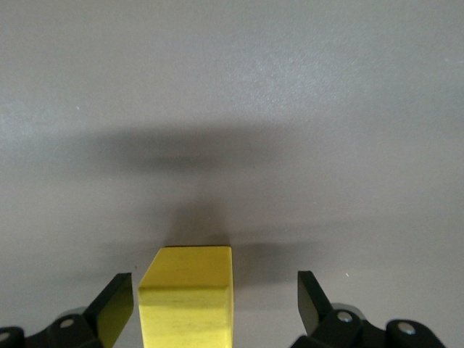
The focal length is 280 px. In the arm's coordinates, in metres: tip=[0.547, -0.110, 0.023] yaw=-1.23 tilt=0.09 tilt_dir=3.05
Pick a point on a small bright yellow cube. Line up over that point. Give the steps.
Small bright yellow cube: at (188, 296)
Going straight down, the gripper lands at: (215, 277)
Offset right in the picture: about -0.011 m
Offset up in the picture: about 0.001 m
Picture right, in the arm's axes = (cos(yaw), sin(yaw)) = (cos(-1.23), sin(-1.23)) = (0.334, -0.942)
Picture up, in the arm's axes = (-sin(yaw), cos(yaw)) = (0.942, 0.334)
Move = offset right * picture right + offset up * picture up = -0.011 * (0.334, -0.942) + 0.001 * (0.942, 0.334) = (-0.003, 0.011) m
Target = tip + move = (0.547, -0.110) + (-0.003, 0.011) = (0.544, -0.099) m
Distance to move = sqrt((-0.003)^2 + 0.011^2) = 0.011 m
Lined up to begin with (within 0.02 m)? 0.011 < 0.02, so yes
